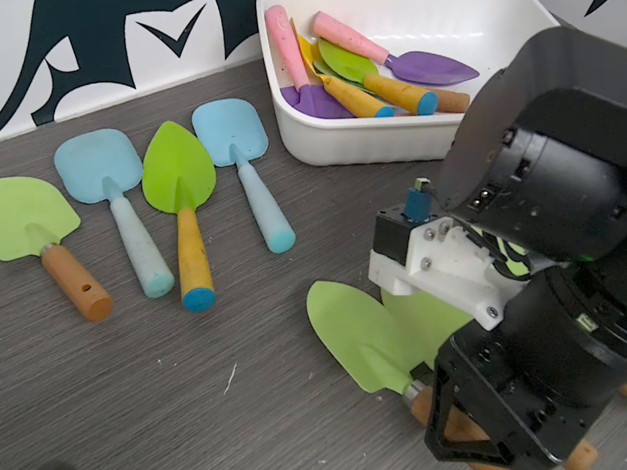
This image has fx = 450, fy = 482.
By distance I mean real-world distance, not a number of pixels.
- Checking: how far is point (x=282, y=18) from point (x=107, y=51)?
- Point (x=282, y=18) and point (x=107, y=51) are 7.9 in apart.
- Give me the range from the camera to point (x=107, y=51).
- The camera sees point (x=107, y=51) at a depth of 18.9 in.
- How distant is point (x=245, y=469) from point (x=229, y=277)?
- From point (x=229, y=277) to point (x=245, y=469) it is 5.7 in.
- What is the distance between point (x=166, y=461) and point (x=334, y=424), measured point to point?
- Point (x=166, y=461) and point (x=334, y=424) sit about 4.7 in from each other.
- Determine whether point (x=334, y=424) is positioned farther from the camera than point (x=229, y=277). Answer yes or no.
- no
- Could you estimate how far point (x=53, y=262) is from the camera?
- The z-distance from the camera to point (x=53, y=262) is 13.4 in.
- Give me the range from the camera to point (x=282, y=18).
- From where the picture was taken, point (x=282, y=18) is about 20.1 in away.
